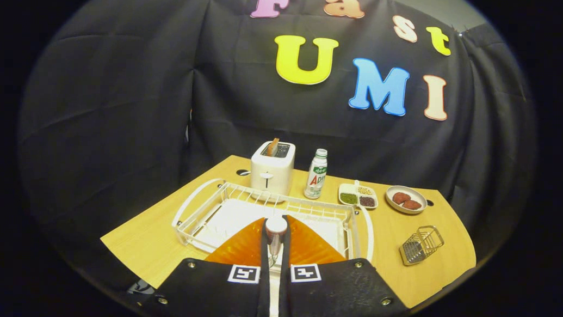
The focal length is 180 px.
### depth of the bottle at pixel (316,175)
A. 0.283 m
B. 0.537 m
B. 0.537 m

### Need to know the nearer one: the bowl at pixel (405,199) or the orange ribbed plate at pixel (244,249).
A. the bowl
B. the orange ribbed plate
B. the orange ribbed plate

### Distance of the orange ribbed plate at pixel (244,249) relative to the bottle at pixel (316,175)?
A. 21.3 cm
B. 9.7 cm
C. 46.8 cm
C. 46.8 cm

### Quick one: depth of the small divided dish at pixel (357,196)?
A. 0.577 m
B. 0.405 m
A. 0.577 m

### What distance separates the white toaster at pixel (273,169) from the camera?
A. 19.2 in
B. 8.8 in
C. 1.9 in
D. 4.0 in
A. 19.2 in

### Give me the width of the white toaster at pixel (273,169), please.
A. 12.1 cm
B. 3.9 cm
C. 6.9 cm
A. 12.1 cm

